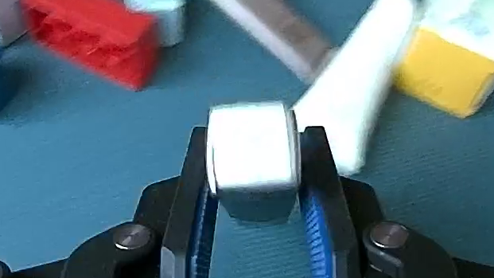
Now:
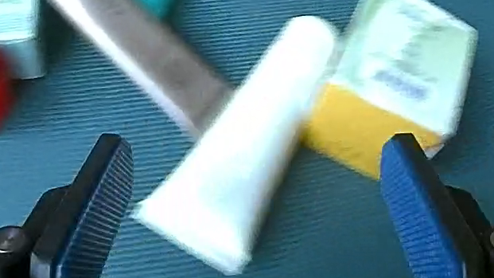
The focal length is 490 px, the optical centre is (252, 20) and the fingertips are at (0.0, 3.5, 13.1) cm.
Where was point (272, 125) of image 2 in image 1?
[374, 67]
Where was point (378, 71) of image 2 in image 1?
[454, 18]
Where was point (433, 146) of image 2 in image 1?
out of view
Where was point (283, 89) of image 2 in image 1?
[378, 45]
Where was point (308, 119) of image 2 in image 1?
[400, 63]
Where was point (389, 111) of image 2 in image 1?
[463, 47]
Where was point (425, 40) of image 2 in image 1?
out of view
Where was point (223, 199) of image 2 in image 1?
[343, 121]
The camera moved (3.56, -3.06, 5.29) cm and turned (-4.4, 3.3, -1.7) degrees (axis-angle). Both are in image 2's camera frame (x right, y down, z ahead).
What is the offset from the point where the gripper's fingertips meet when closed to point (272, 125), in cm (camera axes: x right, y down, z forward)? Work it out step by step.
Same point in image 1: (374, 67)
Lens distortion: small
Without the rotation = (374, 67) rotated by (4.4, -3.3, 1.7) degrees = (343, 32)
Shift in y = 32 - 125 = -93 px
Pixels from centre = 32 - 20 = 12 px
Depth = (focal length × move down - pixels from centre × move ahead) / shift = (490 × (-3.06) - 12 × 5.29) / (-93) = (-1499.4 - 63.48) / (-93) = -1562.88 / (-93) = 16.8 cm
Right of the camera = (x - centre x) × depth / focal length = (272 - 252) × 16.8 / 490 = 0.7 cm
Down from the camera = (y - centre y) × depth / focal length = (125 - 20) × 16.8 / 490 = 3.6 cm
Offset = (right, down, depth) - fingertips = (0.7, 3.6, 16.8) - (0.0, 3.5, 13.1) = (0.7, 0.1, 3.7) cm
Between the fingers? no
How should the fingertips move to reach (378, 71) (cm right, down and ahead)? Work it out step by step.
Same point in image 1: (454, 18)
Lens distortion: large, but it mostly cancels out here
Without the rotation = (454, 18) rotated by (4.4, -3.3, 1.7) degrees = (423, -14)
Shift in y = -14 - 71 = -85 px
Pixels from centre = -14 - 20 = -34 px
Depth = (focal length × move down - pixels from centre × move ahead) / shift = (490 × (-3.06) - (-34) × 5.29) / (-85) = (-1499.4 - (-179.86)) / (-85) = -1319.54 / (-85) = 15.5 cm
Right of the camera = (x - centre x) × depth / focal length = (378 - 252) × 15.5 / 490 = 4.0 cm
Down from the camera = (y - centre y) × depth / focal length = (71 - 20) × 15.5 / 490 = 1.6 cm
Offset = (right, down, depth) - fingertips = (4.0, 1.6, 15.5) - (0.0, 3.5, 13.1) = (4.0, -1.9, 2.4) cm
Between the fingers? no
